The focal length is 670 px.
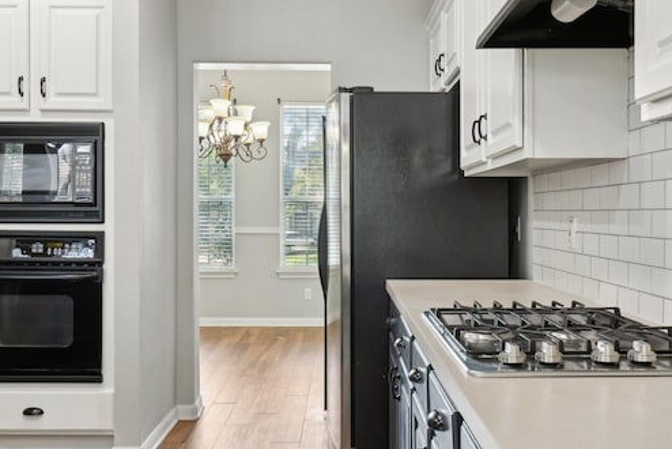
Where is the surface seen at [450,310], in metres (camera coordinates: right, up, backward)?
(0.33, -0.25, -1.93)

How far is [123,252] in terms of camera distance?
323 centimetres

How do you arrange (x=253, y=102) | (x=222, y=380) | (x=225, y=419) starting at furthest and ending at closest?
(x=253, y=102) → (x=222, y=380) → (x=225, y=419)

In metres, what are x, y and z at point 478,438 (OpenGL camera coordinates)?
(0.22, -0.33, -1.04)

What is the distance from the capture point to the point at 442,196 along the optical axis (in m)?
3.01

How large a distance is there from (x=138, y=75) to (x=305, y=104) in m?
3.73

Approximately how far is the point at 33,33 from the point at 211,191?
3718 mm

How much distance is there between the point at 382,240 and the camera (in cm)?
299

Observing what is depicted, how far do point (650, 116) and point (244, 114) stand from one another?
179 inches

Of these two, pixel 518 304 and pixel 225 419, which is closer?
pixel 518 304

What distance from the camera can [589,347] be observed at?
1.39 meters

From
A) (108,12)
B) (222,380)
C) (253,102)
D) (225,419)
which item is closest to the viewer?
(108,12)

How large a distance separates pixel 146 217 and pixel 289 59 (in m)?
1.29

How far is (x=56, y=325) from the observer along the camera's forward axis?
3.32 m

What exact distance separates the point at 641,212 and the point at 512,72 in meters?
0.59

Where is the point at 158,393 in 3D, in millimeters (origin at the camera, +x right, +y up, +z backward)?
(-932, -889, -3555)

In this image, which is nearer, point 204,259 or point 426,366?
point 426,366

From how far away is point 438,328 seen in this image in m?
1.72

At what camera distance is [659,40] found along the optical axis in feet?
3.34

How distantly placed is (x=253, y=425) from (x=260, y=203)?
3.41 metres

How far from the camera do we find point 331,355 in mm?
3437

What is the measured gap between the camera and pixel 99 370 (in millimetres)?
3299

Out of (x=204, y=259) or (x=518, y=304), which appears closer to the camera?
(x=518, y=304)
